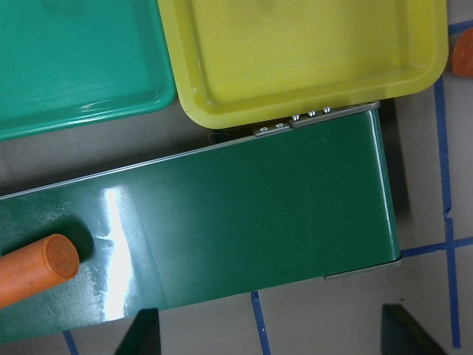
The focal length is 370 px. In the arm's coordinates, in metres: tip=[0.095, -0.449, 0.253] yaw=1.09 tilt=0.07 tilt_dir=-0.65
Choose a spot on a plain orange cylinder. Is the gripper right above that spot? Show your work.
Plain orange cylinder: pixel (46, 263)
Going straight down, the gripper lands at: (256, 206)
Offset right in the picture ~ -0.192 m
Offset up in the picture ~ -0.043 m
Picture right, in the arm's axes = (cos(yaw), sin(yaw)) = (cos(1.09), sin(1.09)) = (0.462, 0.887)
Picture up, in the arm's axes = (-sin(yaw), cos(yaw)) = (-0.887, 0.462)
Move = offset right * picture right + offset up * picture up = -0.192 * (0.462, 0.887) + (-0.043) * (-0.887, 0.462) = (-0.051, -0.190) m
Goal = tip + move = (0.095, -0.449) + (-0.051, -0.190) = (0.044, -0.639) m
Length of the move = sqrt((-0.051)**2 + (-0.190)**2) = 0.197 m
Lined up (within 0.02 m)? 0.197 >= 0.02, so no
